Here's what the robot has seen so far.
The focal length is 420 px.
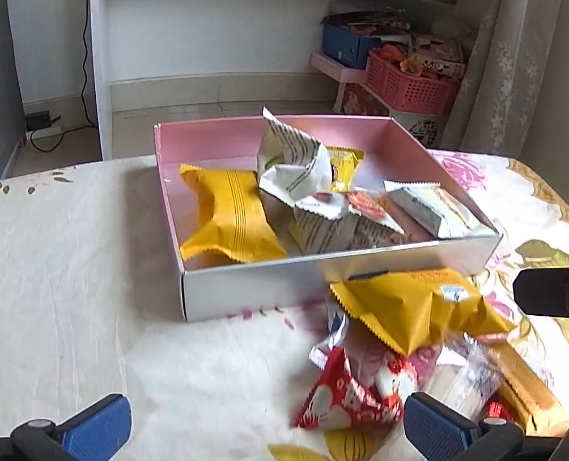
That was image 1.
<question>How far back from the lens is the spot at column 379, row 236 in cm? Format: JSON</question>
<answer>{"result_cm": 27.7}</answer>
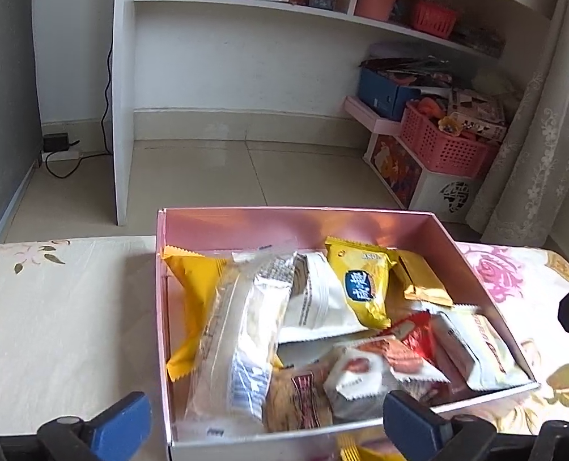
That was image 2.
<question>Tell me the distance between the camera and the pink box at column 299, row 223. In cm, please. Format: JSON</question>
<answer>{"result_cm": 36.3}</answer>
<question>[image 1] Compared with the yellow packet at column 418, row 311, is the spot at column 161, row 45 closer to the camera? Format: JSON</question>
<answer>{"result": false}</answer>
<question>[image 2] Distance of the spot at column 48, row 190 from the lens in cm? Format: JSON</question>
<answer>{"result_cm": 88.0}</answer>
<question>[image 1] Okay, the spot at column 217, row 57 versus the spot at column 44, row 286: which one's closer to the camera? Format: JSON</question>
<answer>{"result": "spot at column 44, row 286"}</answer>
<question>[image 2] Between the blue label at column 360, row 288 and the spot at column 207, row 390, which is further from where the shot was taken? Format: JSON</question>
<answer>{"result": "blue label at column 360, row 288"}</answer>
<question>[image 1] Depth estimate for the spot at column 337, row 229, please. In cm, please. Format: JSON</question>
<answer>{"result_cm": 27.8}</answer>
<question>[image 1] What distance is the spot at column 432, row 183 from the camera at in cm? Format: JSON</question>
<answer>{"result_cm": 39.1}</answer>
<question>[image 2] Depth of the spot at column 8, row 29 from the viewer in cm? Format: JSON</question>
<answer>{"result_cm": 63.9}</answer>
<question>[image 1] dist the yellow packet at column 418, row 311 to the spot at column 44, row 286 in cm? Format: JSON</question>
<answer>{"result_cm": 25.4}</answer>
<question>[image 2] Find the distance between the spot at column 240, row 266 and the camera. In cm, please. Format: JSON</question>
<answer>{"result_cm": 26.5}</answer>
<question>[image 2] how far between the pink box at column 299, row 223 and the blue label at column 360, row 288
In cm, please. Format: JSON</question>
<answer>{"result_cm": 8.0}</answer>
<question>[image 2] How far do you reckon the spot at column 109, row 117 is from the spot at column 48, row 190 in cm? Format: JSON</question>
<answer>{"result_cm": 25.7}</answer>
